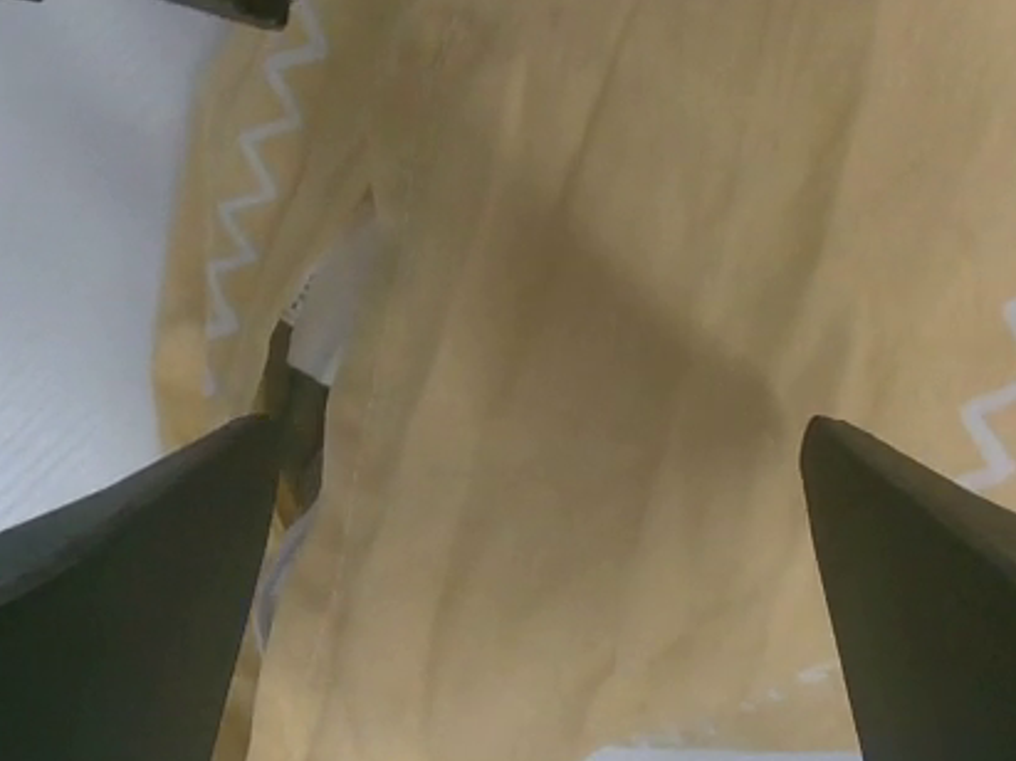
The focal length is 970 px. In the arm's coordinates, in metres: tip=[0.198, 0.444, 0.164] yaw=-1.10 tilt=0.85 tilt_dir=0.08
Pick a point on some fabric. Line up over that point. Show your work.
Fabric: pixel (770, 75)
Going straight down, the gripper lands at: (494, 428)
Error right in the picture ≈ 0.034 m
Error up in the picture ≈ 0.057 m
Picture right, in the arm's axes = (cos(yaw), sin(yaw)) = (cos(-1.10), sin(-1.10)) = (0.454, -0.891)
Picture up, in the arm's axes = (-sin(yaw), cos(yaw)) = (0.891, 0.454)
Move = error right · picture right + error up · picture up = 0.034 · (0.454, -0.891) + 0.057 · (0.891, 0.454) = (0.066, -0.004) m
New position = tip + move = (0.198, 0.444) + (0.066, -0.004) = (0.264, 0.440) m
Distance to move = √(0.066² + (-0.004)²) = 0.066 m
Lined up to begin with (within 0.02 m)? 0.066 ≥ 0.02, so no
